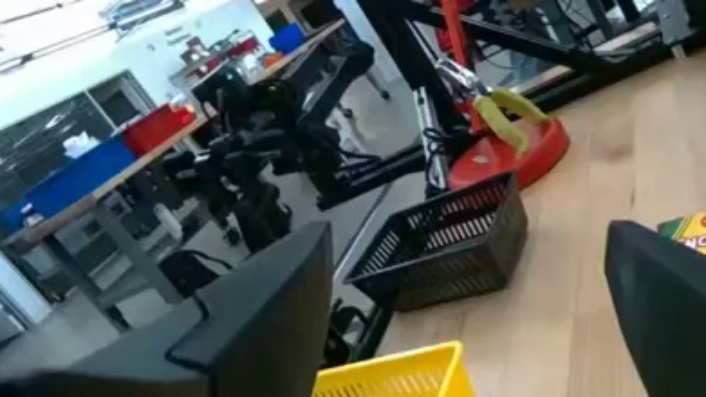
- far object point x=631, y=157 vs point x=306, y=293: point x=631, y=157
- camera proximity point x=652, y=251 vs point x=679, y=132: point x=652, y=251
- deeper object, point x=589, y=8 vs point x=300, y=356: point x=589, y=8
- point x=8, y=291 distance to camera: 490.2cm
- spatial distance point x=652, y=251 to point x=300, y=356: 5.5cm
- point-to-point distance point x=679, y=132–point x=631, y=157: 4.8cm
